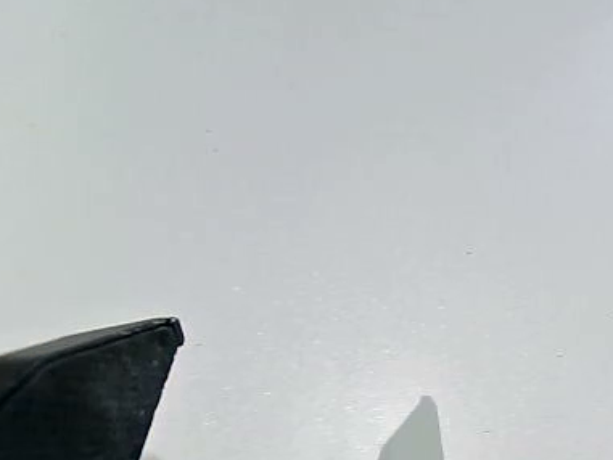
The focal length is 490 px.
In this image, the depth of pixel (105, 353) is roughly 8.4 centimetres.
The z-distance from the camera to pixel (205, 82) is 20.1 centimetres.
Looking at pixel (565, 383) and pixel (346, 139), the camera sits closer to pixel (565, 383).
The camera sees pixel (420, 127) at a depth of 20.2 centimetres.
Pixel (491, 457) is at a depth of 14.6 centimetres.
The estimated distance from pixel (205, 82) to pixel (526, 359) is 15.6 centimetres.
